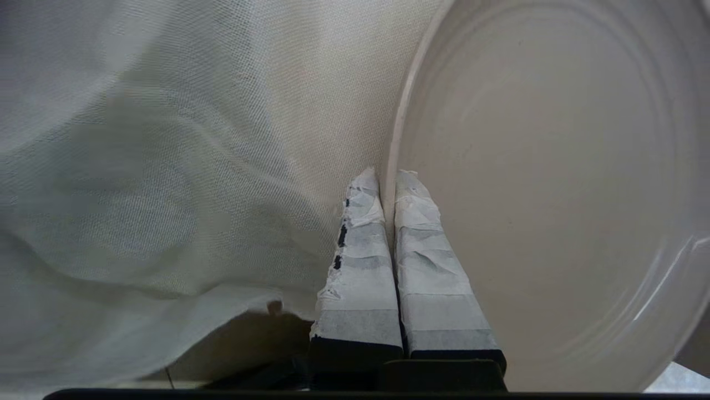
what is distance between the plate at (555, 194) and the surface at (652, 149)

6.1 centimeters

I need to know which of the plate at (555, 194) and the surface at (390, 20) is farther from the camera.

the plate at (555, 194)

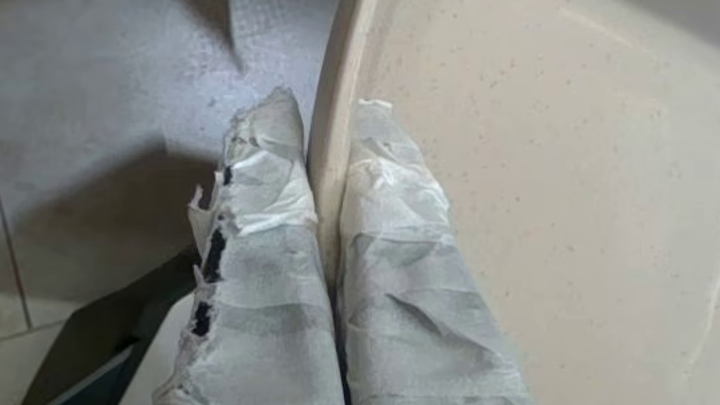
what is distance between the surface at (677, 158) and the surface at (15, 60)

54.0 centimeters

I need to know which of the surface at (534, 234) and the surface at (15, 60) is farther from the camera.

the surface at (15, 60)

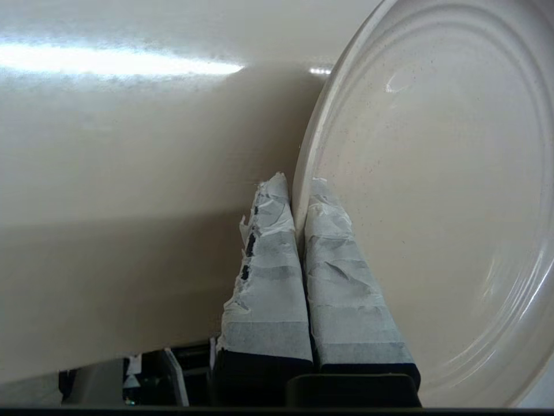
what is distance between the surface at (230, 55) and the cream-beige plate at (464, 190)

13.6 centimeters

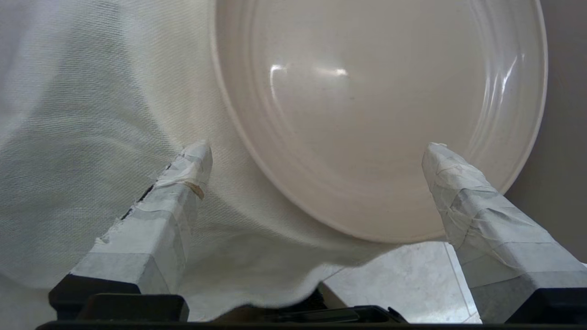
what is distance between the white cloth at (91, 114) and the plate at (380, 105)

13.8 centimeters

